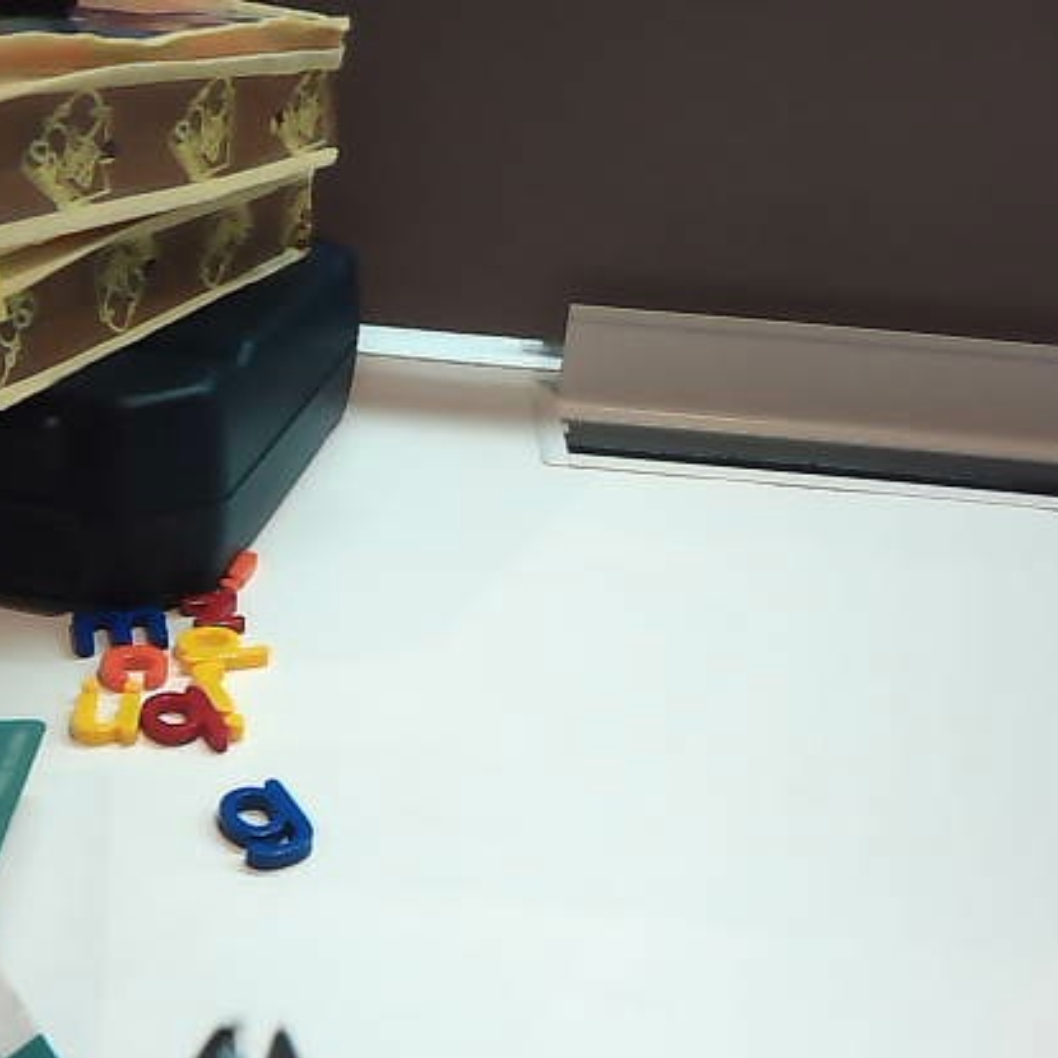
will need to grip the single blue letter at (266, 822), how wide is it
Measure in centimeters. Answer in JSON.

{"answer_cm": 2.3}

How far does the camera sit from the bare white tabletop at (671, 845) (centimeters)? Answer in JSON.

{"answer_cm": 34.8}

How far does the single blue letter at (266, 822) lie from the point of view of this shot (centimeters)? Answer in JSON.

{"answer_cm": 34.4}

